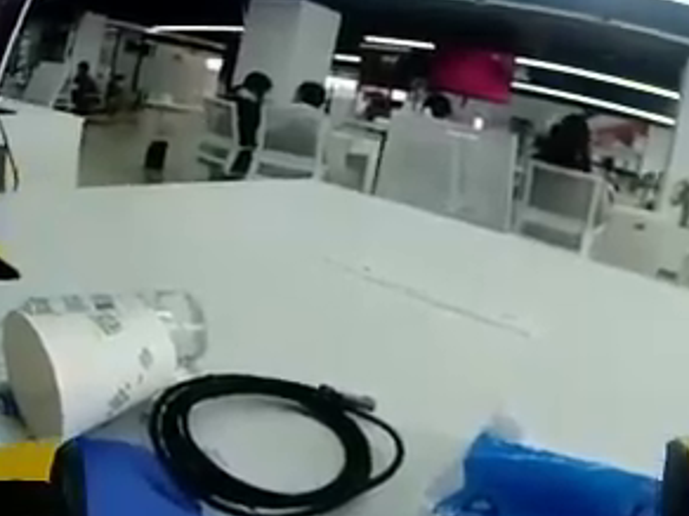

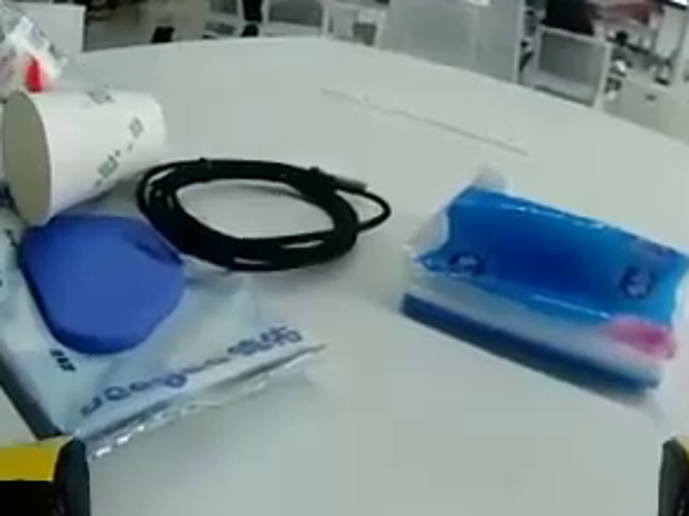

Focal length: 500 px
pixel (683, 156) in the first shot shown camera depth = 430.2 centimetres
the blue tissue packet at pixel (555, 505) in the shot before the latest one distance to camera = 21.7 centimetres
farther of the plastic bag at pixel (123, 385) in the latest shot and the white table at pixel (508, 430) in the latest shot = the white table
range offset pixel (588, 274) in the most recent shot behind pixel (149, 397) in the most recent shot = 7.3 centimetres
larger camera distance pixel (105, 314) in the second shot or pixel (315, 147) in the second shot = pixel (315, 147) in the second shot
